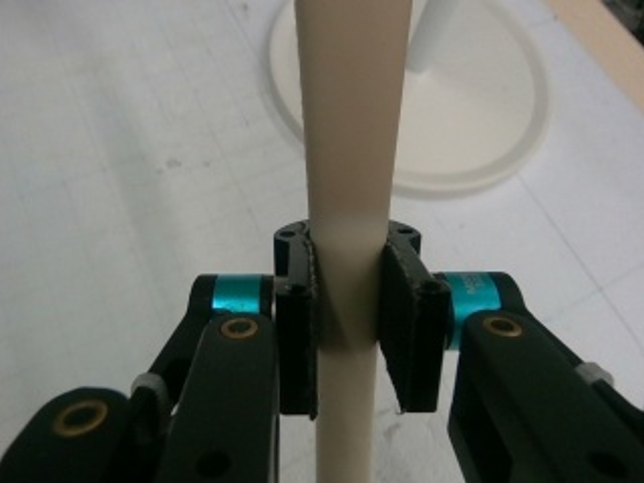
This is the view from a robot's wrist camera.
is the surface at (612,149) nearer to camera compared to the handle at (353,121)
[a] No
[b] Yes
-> a
